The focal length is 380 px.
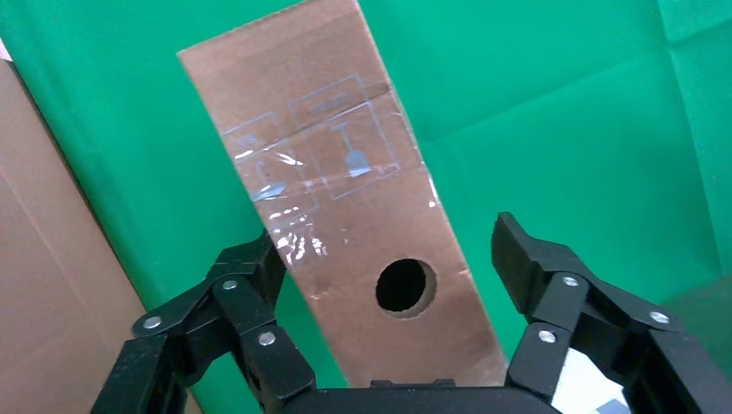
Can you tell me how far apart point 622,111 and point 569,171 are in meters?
0.08

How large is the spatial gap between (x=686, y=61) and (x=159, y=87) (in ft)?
1.57

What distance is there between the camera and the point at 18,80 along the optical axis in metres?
0.27

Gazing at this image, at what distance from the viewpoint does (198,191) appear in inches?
11.72

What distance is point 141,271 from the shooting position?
30.3 centimetres

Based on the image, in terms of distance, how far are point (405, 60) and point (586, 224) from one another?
0.814 feet

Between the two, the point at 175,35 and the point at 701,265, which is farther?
the point at 701,265

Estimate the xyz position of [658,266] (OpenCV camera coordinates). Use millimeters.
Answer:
(320, 60, 409)

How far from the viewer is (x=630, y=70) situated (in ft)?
1.17

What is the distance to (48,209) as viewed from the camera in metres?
0.24

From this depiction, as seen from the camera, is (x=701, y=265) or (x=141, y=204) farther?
(x=701, y=265)

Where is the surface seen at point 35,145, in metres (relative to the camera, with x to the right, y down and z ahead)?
(-0.227, -0.046, 0.255)

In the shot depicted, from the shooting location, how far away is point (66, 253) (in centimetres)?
24.2

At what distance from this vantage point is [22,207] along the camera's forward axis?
224mm

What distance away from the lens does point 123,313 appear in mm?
269

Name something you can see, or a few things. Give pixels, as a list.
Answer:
- cardboard box (344, 198)

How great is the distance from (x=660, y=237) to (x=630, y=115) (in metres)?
0.14
